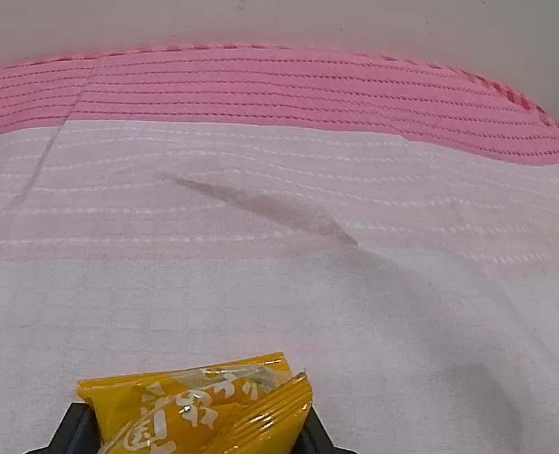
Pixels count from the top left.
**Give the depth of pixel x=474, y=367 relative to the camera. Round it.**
~14 cm

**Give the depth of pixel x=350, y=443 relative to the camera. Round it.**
~11 cm

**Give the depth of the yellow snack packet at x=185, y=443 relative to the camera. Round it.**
~8 cm

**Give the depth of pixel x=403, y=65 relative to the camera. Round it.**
~37 cm

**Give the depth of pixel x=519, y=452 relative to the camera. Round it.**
~12 cm

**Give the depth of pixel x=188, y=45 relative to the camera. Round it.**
~36 cm

